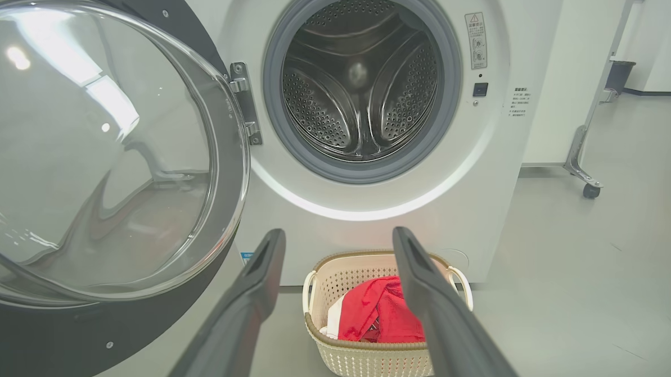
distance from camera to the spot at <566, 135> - 44.0 in
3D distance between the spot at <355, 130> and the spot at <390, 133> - 2.7 in
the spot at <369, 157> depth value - 21.1 in
